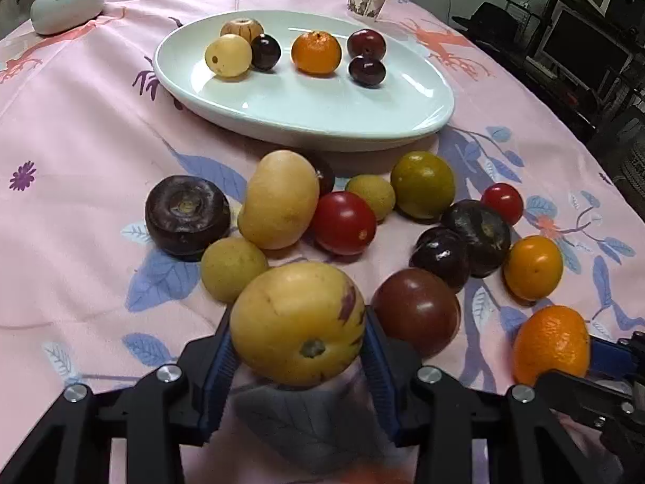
Q1. If the smooth orange fruit near (317,52) and the round yellow-green fruit near (299,319) were slid sideways until both sat on one line of sight from the camera, which would block the view of the other, the round yellow-green fruit near (299,319) or the smooth orange fruit near (317,52)?
A. the smooth orange fruit
B. the round yellow-green fruit
A1. B

Q2. At a constant speed, which of the round yellow-green fruit near (299,319) or the smooth orange fruit near (317,52) would the camera reach sooner if heading straight for it?
A. the round yellow-green fruit
B. the smooth orange fruit
A2. A

